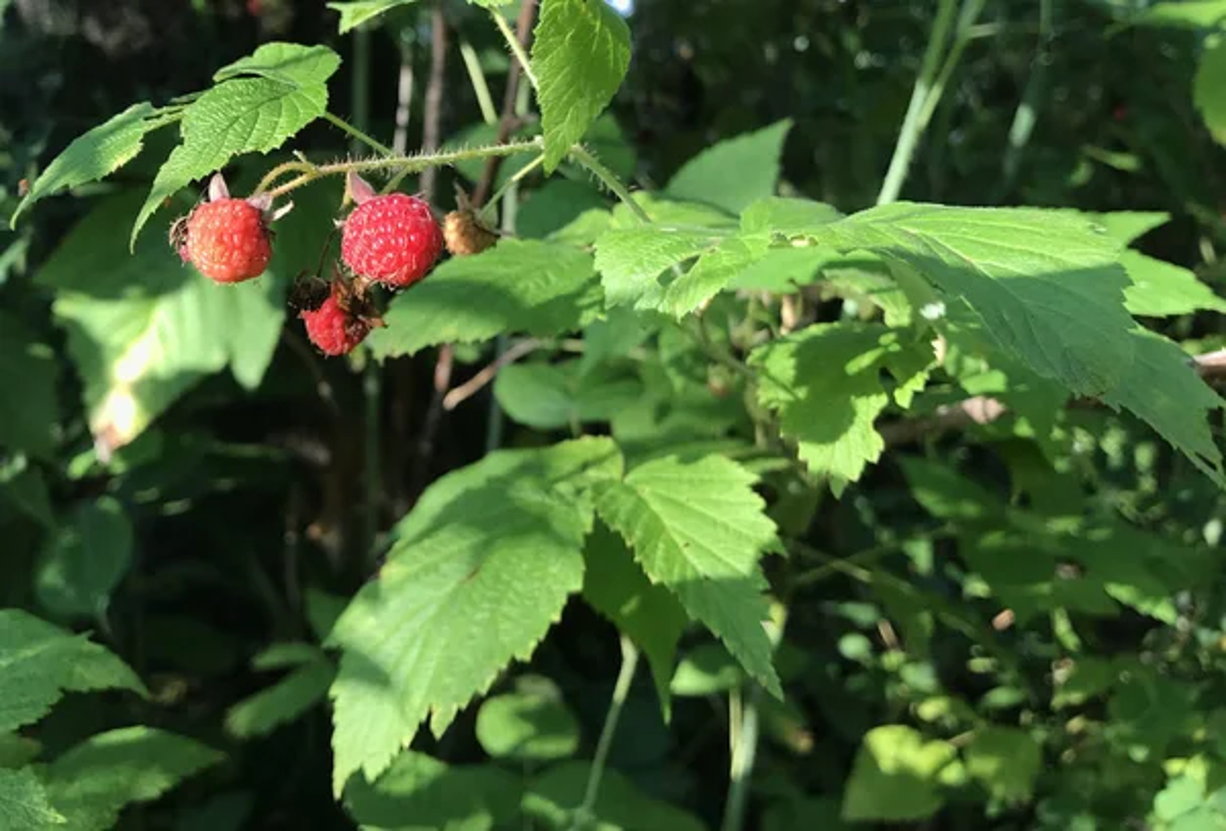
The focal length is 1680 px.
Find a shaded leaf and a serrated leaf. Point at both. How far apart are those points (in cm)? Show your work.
Shaded leaf: at (701, 546), depth ≈ 30.9 cm
Serrated leaf: at (460, 597), depth ≈ 30.9 cm
Offset across the image ≈ 4.5 cm
Depth offset = 30.9 - 30.9 = 0.0 cm
Straight-line distance = √(offset across the image² + depth offset²) = √(4.5² + 0.0²) = 4.5 cm
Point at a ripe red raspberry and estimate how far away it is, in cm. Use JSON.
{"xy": [391, 239], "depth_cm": 27.4}
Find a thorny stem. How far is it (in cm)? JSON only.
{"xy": [387, 164], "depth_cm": 26.7}
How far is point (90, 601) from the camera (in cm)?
40.5
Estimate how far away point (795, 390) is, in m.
0.316
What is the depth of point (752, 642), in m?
0.292
